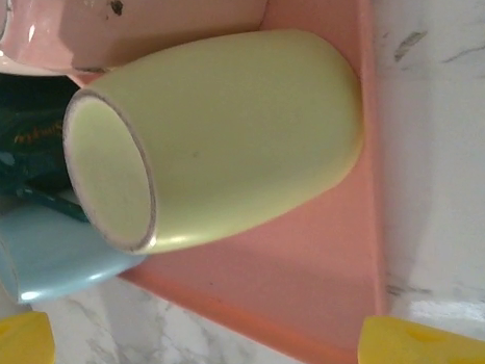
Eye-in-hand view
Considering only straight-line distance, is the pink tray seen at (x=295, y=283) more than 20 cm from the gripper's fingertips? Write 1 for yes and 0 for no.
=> 0
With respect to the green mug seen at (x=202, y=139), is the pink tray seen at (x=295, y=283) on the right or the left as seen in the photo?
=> right
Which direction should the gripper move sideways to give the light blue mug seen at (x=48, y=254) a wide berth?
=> right
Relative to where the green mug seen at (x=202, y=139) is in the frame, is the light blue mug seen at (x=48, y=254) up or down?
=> down
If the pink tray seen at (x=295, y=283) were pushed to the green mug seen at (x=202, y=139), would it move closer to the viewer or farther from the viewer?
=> closer
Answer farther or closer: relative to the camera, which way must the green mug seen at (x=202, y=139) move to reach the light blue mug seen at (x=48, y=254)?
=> farther
